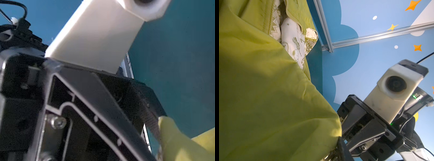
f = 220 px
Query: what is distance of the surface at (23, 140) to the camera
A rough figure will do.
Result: 13 centimetres
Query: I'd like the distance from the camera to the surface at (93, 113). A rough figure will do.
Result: 12 centimetres
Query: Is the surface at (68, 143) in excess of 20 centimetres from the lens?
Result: No
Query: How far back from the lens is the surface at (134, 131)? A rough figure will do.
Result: 10 centimetres
